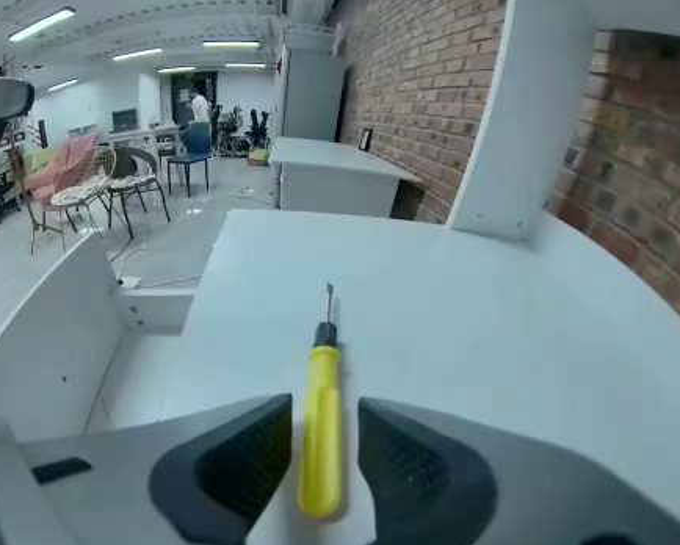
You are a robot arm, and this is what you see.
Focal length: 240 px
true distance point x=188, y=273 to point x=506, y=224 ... 1.615 m
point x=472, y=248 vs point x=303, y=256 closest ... point x=303, y=256
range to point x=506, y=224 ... 0.426 m
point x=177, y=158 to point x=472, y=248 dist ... 3.006 m
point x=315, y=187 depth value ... 0.877 m
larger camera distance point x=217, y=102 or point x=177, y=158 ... point x=217, y=102
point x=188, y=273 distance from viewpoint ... 1.366 m
